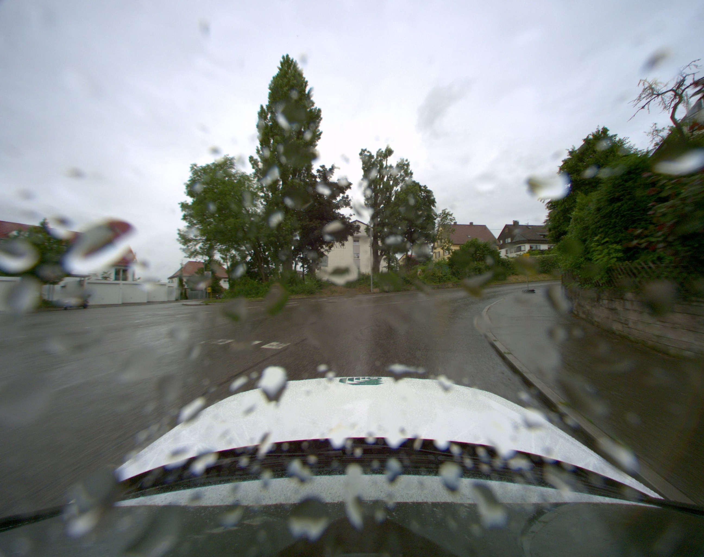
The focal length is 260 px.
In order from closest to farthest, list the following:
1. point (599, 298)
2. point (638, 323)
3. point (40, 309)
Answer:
point (638, 323), point (599, 298), point (40, 309)

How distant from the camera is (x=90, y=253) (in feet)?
122

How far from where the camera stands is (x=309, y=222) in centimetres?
2335

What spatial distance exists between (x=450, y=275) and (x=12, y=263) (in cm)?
4227

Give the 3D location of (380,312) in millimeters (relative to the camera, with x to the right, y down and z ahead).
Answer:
(1010, 1495, 11185)

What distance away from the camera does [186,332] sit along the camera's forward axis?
751 centimetres

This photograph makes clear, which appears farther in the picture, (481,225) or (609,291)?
(481,225)

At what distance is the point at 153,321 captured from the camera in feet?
31.7

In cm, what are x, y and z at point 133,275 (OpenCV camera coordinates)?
(-3435, -15, 4055)

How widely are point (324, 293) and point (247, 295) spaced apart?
23.5ft

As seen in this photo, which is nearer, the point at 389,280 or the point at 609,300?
the point at 609,300

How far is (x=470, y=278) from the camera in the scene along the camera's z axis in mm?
34000

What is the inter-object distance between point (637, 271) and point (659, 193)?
2098mm

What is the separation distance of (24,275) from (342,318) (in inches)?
1148

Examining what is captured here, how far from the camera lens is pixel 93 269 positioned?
3673cm

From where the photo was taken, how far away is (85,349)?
5599 millimetres

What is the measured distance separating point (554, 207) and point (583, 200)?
37.9ft

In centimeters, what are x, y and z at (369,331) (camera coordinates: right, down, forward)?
(35, 151, 742)

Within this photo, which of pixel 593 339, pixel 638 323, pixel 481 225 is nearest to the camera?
pixel 638 323

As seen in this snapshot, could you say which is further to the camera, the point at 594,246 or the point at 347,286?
the point at 347,286

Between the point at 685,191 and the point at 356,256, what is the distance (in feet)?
159

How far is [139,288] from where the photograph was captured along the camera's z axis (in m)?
32.3

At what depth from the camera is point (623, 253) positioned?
21.7 ft
